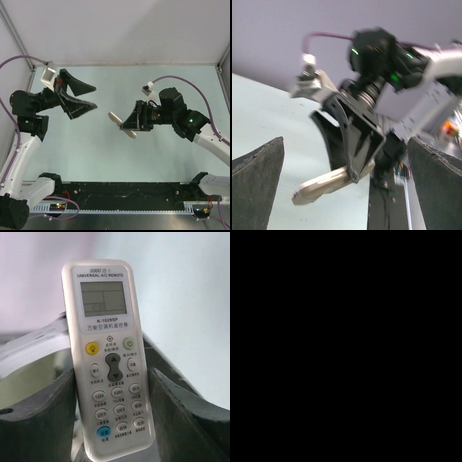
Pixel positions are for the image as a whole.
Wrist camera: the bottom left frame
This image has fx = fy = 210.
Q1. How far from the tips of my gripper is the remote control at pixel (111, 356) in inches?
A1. Approx. 0.8 inches.

